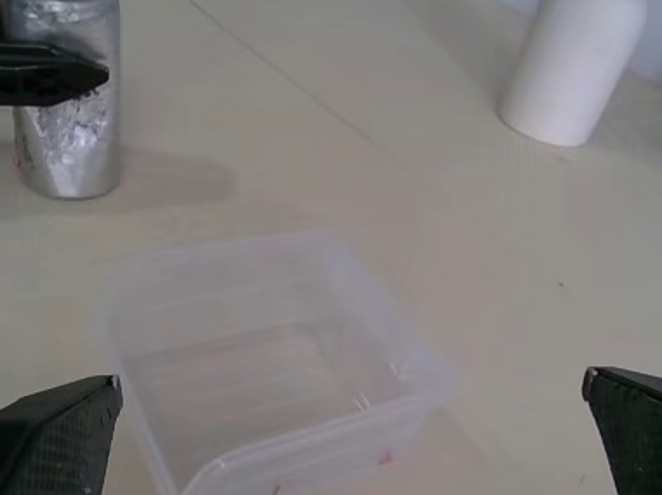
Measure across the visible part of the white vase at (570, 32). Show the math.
True span ≈ 7.2 cm
Opposite edges: (536, 19), (630, 56)
Span in pixels = √((630 − 536)² + (56 − 19)²) = 101 px
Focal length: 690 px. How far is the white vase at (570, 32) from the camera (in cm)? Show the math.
Distance = focal length × true span ÷ span in pixels = 690 × 7.2 ÷ 101 = 49.2 cm
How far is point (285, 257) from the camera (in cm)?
30.3
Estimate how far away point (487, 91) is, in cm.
58.7
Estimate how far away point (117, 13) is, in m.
0.329
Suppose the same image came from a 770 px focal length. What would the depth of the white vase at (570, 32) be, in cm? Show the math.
Distance = focal length × true span ÷ span in pixels = 770 × 7.2 ÷ 101 = 54.9 cm
